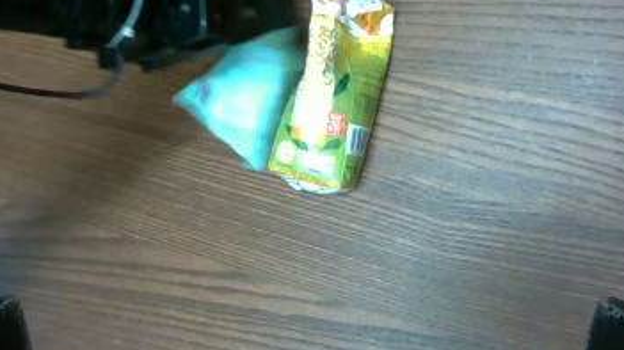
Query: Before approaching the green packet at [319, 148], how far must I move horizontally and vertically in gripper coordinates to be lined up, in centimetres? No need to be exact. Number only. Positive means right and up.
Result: 1, -10
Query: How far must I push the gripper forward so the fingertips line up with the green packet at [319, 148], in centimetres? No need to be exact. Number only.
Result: 26
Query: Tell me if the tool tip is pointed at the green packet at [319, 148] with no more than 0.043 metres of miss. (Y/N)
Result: N
